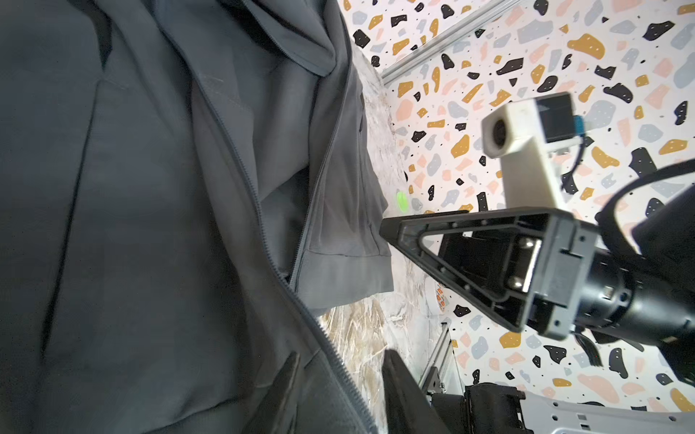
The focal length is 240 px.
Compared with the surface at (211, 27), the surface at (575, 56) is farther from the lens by 37.6 cm.
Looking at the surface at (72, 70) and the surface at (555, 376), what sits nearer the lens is the surface at (72, 70).
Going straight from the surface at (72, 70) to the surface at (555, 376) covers 88.3 cm.
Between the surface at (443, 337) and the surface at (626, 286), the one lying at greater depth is the surface at (443, 337).
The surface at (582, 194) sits 56.9 cm from the camera.
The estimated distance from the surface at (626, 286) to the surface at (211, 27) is 34.1 cm.
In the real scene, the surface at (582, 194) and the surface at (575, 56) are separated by 29.9 cm, point to point.
